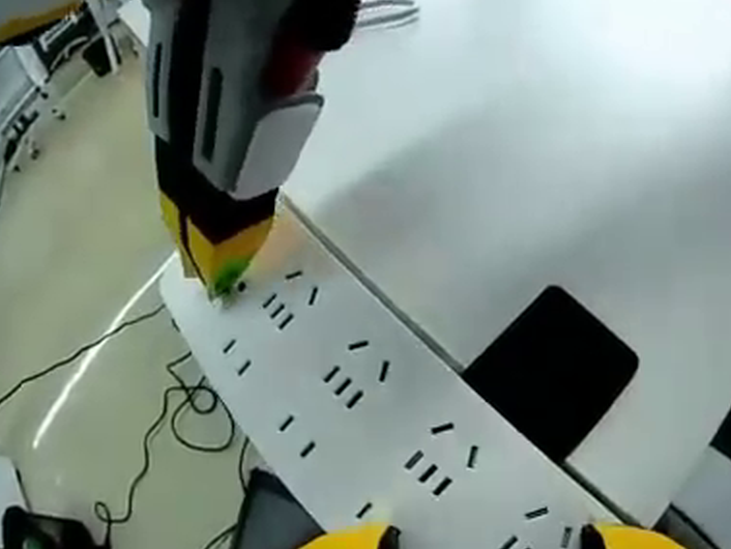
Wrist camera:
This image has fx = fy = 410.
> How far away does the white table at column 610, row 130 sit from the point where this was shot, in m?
0.19 meters.
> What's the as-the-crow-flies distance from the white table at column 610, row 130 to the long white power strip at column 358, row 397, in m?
0.20 meters.
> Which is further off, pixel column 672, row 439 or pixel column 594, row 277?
Pixel column 594, row 277.
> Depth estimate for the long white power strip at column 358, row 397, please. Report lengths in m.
0.14 meters.
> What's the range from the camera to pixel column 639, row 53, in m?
0.24 meters.
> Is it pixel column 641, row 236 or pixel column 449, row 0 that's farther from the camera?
Pixel column 449, row 0.
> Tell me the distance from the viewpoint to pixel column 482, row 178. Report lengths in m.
0.19 meters.
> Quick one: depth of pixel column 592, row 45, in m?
0.24 meters.
